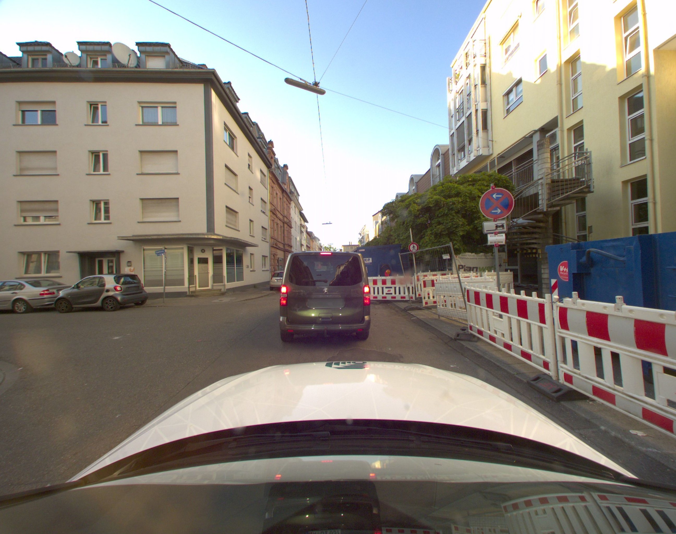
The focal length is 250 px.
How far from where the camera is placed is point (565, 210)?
10.7m

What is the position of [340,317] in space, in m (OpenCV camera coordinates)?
(-0.03, 0.99, 4.87)

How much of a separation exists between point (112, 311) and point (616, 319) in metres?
14.6

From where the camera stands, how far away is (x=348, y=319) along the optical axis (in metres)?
4.87

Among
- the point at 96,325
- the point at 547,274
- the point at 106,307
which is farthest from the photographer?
the point at 106,307

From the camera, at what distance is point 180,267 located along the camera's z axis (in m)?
14.4

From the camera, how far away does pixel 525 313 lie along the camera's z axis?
3.43 metres

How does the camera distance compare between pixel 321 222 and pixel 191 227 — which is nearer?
pixel 191 227

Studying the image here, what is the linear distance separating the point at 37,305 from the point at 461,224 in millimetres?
17689

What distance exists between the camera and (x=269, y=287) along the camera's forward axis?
21.4 m

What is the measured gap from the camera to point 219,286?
52.3 feet

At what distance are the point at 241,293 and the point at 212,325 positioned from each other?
991 centimetres

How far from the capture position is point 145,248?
566 inches

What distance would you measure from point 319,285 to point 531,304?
3306mm

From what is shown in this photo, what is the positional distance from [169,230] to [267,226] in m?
12.3

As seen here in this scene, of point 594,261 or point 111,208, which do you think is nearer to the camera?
point 594,261

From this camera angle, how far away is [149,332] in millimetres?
6567

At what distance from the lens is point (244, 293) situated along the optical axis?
1614cm

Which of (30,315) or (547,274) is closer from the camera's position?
(547,274)

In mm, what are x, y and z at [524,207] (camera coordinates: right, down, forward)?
(8650, -2742, 12043)

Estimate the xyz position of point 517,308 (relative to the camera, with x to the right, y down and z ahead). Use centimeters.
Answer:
(247, 60, 357)

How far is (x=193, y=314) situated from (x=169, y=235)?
7.66m

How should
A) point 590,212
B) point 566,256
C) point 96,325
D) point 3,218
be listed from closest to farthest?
point 566,256, point 96,325, point 590,212, point 3,218
